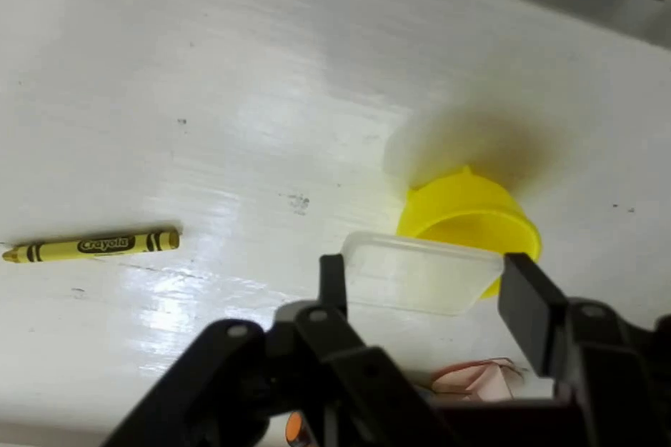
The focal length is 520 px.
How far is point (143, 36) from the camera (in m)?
0.181
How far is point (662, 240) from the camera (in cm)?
25.9
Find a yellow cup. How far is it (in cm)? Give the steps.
Position in the image: (461, 211)
Endpoints: (408, 196), (527, 218)
Span in pixels = √((527 − 408)² + (218 − 196)²) = 121 px
Real span ≈ 4.8 cm
Distance = focal length × real span / span in pixels = 520 × 4.8 / 121 = 20.6 cm
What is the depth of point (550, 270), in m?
0.275
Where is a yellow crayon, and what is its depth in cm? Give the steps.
Position in the image: (43, 252)
Endpoints: (3, 256), (178, 239)
Span in pixels = √((178 − 3)² + (256 − 239)²) = 176 px
Real span ≈ 8.7 cm
Distance = focal length × real span / span in pixels = 520 × 8.7 / 176 = 25.7 cm
